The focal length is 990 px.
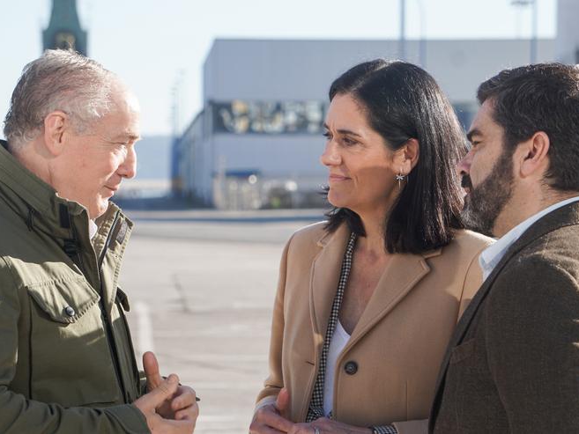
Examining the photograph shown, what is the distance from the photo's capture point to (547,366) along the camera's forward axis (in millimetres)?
2245

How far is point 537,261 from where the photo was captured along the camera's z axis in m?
2.33

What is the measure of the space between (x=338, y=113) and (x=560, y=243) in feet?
3.88

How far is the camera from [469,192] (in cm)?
307

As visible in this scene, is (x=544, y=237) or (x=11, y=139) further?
(x=11, y=139)

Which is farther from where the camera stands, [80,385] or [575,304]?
[80,385]

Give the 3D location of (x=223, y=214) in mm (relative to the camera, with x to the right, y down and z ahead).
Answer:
(-3707, -148, 55755)

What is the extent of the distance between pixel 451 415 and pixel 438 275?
33.4 inches

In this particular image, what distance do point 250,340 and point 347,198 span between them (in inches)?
338

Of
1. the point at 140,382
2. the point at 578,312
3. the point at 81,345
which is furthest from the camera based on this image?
the point at 140,382

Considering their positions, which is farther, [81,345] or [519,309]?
[81,345]

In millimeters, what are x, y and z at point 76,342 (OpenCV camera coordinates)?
(-595, 349, 2769)

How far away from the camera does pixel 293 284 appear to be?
365 centimetres

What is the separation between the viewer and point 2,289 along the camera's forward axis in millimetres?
2612

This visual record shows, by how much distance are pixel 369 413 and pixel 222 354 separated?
25.7 ft

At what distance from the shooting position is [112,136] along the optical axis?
3.00 meters

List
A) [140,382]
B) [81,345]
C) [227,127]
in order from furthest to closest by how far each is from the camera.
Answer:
1. [227,127]
2. [140,382]
3. [81,345]

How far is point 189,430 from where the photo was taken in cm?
300

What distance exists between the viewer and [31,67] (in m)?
2.93

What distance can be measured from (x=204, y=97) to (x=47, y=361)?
73722 mm

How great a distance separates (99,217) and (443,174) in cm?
119

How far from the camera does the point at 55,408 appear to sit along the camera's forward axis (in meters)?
2.65

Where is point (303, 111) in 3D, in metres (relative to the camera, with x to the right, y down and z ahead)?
(0.97, -7.27, 68.38)
